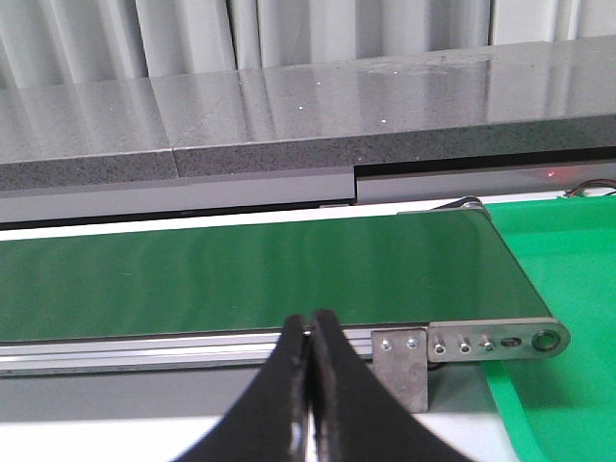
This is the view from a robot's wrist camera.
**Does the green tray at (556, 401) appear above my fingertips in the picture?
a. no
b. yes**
a

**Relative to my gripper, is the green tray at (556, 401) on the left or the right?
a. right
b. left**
a

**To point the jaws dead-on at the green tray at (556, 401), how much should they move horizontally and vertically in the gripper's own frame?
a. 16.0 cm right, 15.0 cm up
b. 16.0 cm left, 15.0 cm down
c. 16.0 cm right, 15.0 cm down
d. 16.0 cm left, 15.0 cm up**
c

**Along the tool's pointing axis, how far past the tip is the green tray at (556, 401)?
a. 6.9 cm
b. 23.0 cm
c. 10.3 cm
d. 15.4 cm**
d

